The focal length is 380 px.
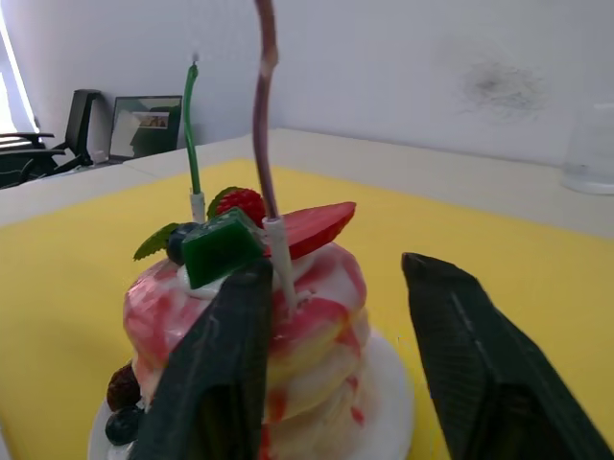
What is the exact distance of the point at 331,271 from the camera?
0.118 meters

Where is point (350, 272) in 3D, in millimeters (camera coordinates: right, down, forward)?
(14, 15, 124)

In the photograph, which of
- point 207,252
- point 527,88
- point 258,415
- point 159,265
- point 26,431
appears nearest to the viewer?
point 258,415

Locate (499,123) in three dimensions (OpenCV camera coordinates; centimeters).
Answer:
(31.7, -17.4, 61.6)

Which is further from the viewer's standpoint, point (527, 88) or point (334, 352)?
point (527, 88)

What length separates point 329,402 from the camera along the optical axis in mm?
119

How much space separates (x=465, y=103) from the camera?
642 millimetres

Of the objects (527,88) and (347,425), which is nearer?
(347,425)

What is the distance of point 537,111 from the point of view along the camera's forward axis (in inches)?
22.58

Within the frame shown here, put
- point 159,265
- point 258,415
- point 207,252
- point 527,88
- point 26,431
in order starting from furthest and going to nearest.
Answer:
point 527,88
point 26,431
point 159,265
point 207,252
point 258,415

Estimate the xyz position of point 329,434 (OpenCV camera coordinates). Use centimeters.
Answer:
(0.7, 7.0, 12.5)

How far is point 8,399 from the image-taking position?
0.617ft

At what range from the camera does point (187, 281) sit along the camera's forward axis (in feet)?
0.355

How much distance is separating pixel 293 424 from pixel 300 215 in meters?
0.064

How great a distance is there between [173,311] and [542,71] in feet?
2.121

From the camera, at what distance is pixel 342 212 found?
11.8cm

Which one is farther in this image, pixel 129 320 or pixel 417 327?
pixel 129 320

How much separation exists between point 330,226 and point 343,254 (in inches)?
0.87

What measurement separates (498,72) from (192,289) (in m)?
0.651

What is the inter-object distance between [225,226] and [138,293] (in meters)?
0.043

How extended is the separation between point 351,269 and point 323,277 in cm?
1.6

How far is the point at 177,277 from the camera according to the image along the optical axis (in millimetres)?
114

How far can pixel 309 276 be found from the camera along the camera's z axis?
11.2cm
